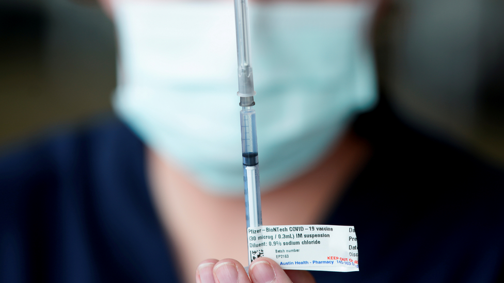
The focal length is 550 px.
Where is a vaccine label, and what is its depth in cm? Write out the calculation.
Position in the image: (306, 246)
Edges: (248, 241), (358, 251)
Size in pixels = sqrt((358 - 248)**2 + (251 - 241)**2) = 110 px
Actual size ~ 4.6 cm
Depth = focal length * actual size / size in pixels = 550 * 4.6 / 110 = 23.0 cm
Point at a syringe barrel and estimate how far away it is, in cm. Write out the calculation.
Position in the image: (251, 167)
Edges: (247, 106), (254, 226)
Size in pixels = sqrt((254 - 247)**2 + (226 - 106)**2) = 120 px
Actual size ~ 5.2 cm
Depth = focal length * actual size / size in pixels = 550 * 5.2 / 120 = 23.8 cm
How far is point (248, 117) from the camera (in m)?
0.231
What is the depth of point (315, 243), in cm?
22.9
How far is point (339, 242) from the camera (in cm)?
22.8
